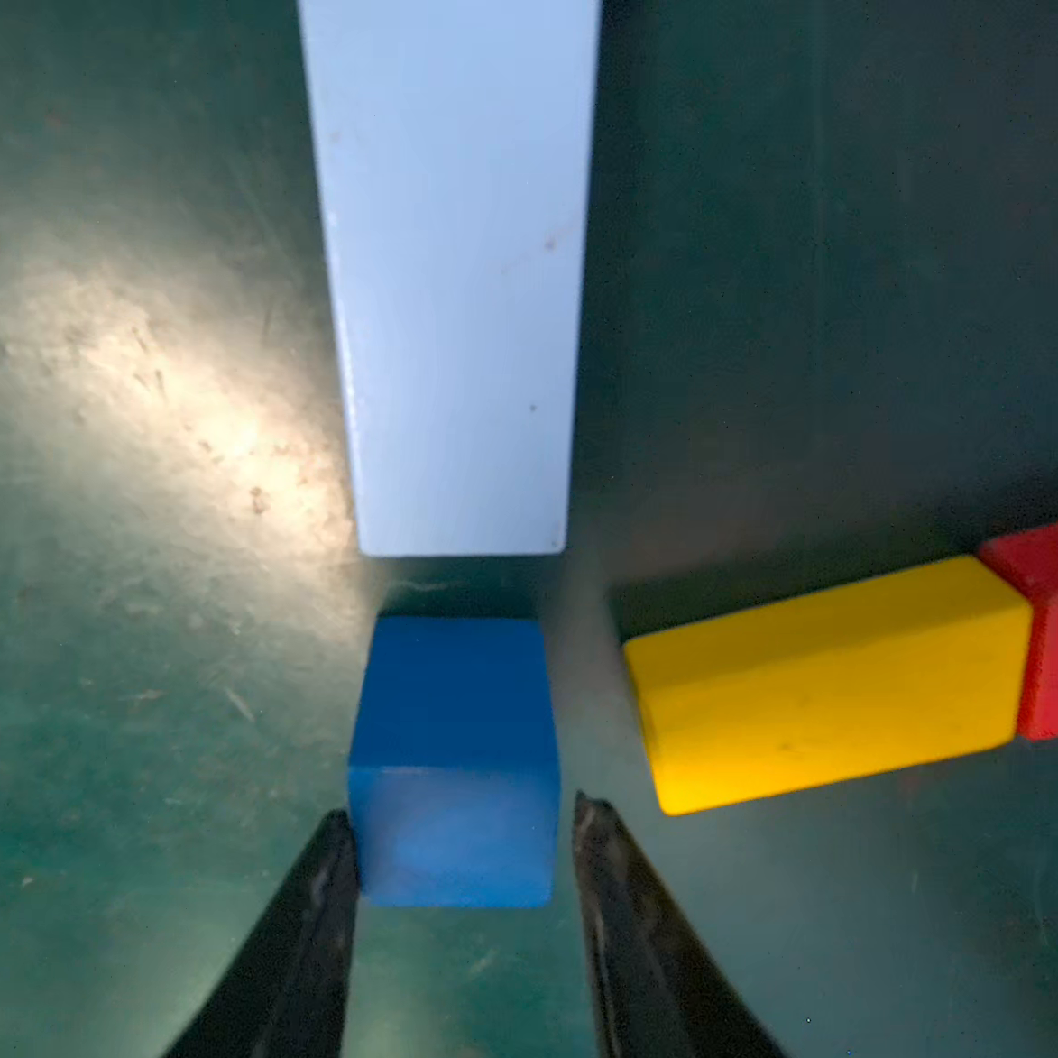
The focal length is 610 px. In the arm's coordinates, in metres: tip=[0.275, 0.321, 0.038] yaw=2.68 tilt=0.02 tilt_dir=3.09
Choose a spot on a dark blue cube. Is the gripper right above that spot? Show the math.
Dark blue cube: pixel (455, 714)
Where the gripper would land: (483, 880)
Gap right in the image ≈ -0.004 m
Gap up in the image ≈ 0.026 m
Image right, in the arm's axes = (cos(yaw), sin(yaw)) = (cos(2.68), sin(2.68)) = (-0.895, 0.445)
Image up, in the arm's axes = (-sin(yaw), cos(yaw)) = (-0.445, -0.895)
Move = gap right · image right + gap up · image up = -0.004 · (-0.895, 0.445) + 0.026 · (-0.445, -0.895) = (-0.008, -0.025) m
Goal = tip + move = (0.275, 0.321) + (-0.008, -0.025) = (0.267, 0.296) m
Length of the move = √((-0.008)² + (-0.025)²) = 0.026 m
Lined up (within 0.02 m)? 0.026 ≥ 0.02, so no
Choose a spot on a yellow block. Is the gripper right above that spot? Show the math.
Yellow block: pixel (829, 674)
Where the gripper would land: (483, 880)
Gap right in the image ≈ 0.054 m
Gap up in the image ≈ 0.027 m
Image right, in the arm's axes = (cos(yaw), sin(yaw)) = (cos(2.68), sin(2.68)) = (-0.895, 0.445)
Image up, in the arm's axes = (-sin(yaw), cos(yaw)) = (-0.445, -0.895)
Move = gap right · image right + gap up · image up = 0.054 · (-0.895, 0.445) + 0.027 · (-0.445, -0.895) = (-0.060, 0.000) m
Goal = tip + move = (0.275, 0.321) + (-0.060, 0.000) = (0.215, 0.321) m
Length of the move = √((-0.060)² + 0.000²) = 0.060 m
Lined up (within 0.02 m)? 0.060 ≥ 0.02, so no
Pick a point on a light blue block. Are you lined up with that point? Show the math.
Light blue block: pixel (455, 281)
Where the gripper would land: (483, 880)
Gap right in the image ≈ -0.005 m
Gap up in the image ≈ 0.080 m
Image right, in the arm's axes = (cos(yaw), sin(yaw)) = (cos(2.68), sin(2.68)) = (-0.895, 0.445)
Image up, in the arm's axes = (-sin(yaw), cos(yaw)) = (-0.445, -0.895)
Move = gap right · image right + gap up · image up = -0.005 · (-0.895, 0.445) + 0.080 · (-0.445, -0.895) = (-0.031, -0.074) m
Goal = tip + move = (0.275, 0.321) + (-0.031, -0.074) = (0.244, 0.247) m
Length of the move = √((-0.031)² + (-0.074)²) = 0.080 m
Lined up (within 0.02 m)? 0.080 ≥ 0.02, so no
